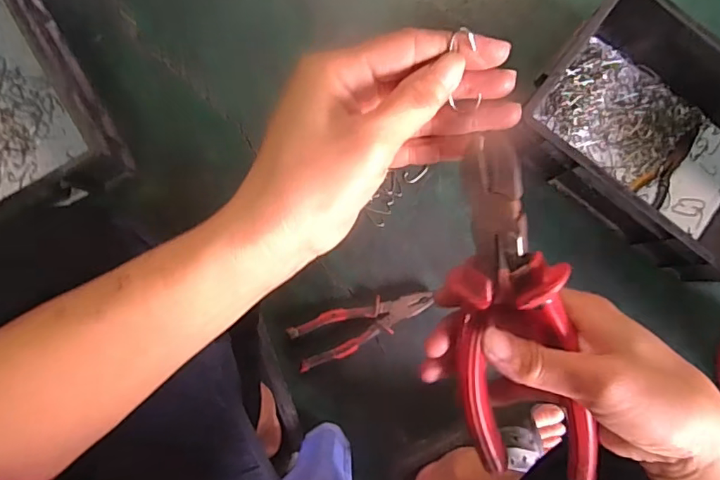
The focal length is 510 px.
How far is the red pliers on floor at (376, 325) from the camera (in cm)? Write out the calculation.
Edges: (292, 341), (432, 292)
True size ≈ 19.7 cm
Size in the image = √((432 - 292)² + (341 - 292)²) = 148 px
Distance = focal length · true size / size in the image = 510 · 19.7 / 148 = 67.9 cm
